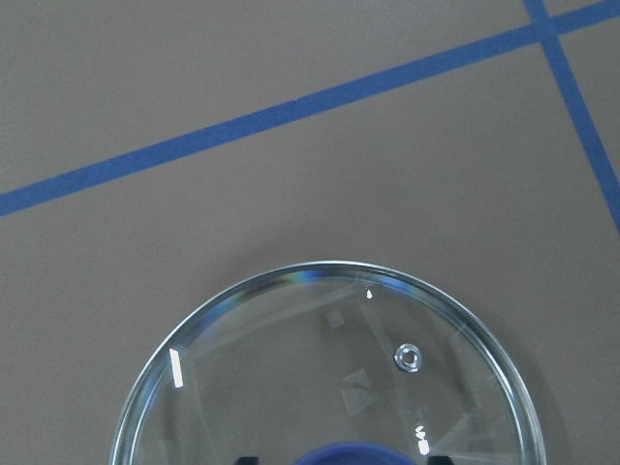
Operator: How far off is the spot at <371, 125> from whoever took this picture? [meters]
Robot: 0.219
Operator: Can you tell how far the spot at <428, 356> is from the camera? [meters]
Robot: 0.207
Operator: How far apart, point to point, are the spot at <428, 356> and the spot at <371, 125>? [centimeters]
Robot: 11.2
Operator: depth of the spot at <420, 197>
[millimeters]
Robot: 217
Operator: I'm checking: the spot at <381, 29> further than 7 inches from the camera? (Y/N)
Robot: Y
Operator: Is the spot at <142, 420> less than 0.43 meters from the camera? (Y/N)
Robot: Y
